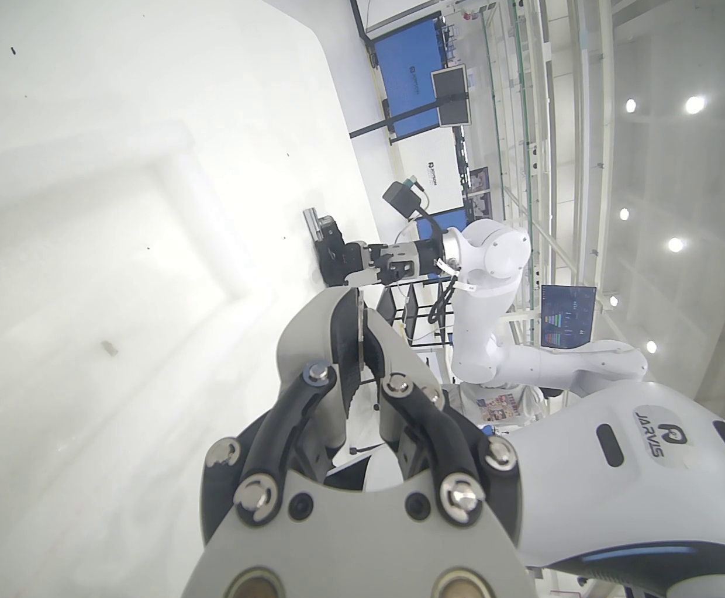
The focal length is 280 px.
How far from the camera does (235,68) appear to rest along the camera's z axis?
12.95 inches

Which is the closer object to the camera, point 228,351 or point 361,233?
point 228,351

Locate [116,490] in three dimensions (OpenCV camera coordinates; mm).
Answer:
(-159, 123, 162)

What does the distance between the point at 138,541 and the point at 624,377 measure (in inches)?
28.18

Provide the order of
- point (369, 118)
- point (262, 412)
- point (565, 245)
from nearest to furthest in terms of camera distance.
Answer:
point (262, 412) < point (369, 118) < point (565, 245)

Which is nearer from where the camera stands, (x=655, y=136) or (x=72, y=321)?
(x=72, y=321)

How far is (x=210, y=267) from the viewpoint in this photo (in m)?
0.261

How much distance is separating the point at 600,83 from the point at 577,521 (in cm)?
629.9

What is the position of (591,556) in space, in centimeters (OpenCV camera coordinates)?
(31.9, 35.6, 33.4)

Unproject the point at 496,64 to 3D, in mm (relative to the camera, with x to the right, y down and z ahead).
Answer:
(2726, -4781, 5545)

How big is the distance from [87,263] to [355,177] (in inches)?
23.72

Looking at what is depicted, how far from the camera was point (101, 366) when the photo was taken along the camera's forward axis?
16.7 centimetres

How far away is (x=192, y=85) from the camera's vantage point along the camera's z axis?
0.266 m

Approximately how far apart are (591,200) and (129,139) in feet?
21.556

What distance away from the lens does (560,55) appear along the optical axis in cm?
496.4

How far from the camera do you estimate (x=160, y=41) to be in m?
0.236

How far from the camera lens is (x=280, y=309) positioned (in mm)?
354

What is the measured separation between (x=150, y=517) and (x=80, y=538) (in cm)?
4.4

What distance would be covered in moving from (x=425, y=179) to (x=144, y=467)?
458.3 cm

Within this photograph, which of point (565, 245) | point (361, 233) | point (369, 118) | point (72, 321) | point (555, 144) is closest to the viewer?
point (72, 321)

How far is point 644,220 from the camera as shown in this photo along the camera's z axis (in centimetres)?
405.2

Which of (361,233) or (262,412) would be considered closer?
(262,412)

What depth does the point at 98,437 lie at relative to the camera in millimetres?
158
